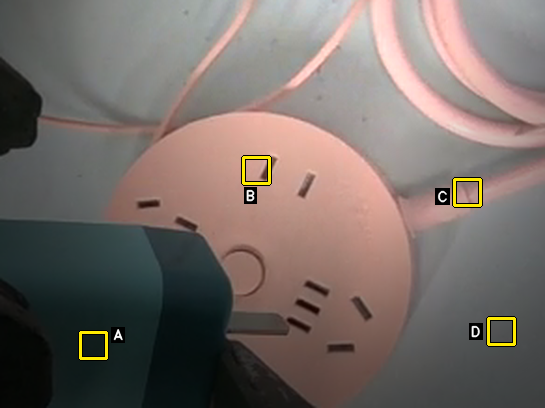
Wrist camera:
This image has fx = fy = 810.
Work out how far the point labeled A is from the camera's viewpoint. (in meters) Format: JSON {"result_m": 0.125}
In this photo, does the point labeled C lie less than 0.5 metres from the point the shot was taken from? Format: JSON {"result": true}
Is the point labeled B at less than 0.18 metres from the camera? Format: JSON {"result": false}
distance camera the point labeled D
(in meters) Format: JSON {"result_m": 0.270}
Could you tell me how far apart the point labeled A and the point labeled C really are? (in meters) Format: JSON {"result_m": 0.158}
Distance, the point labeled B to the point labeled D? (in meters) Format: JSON {"result_m": 0.092}
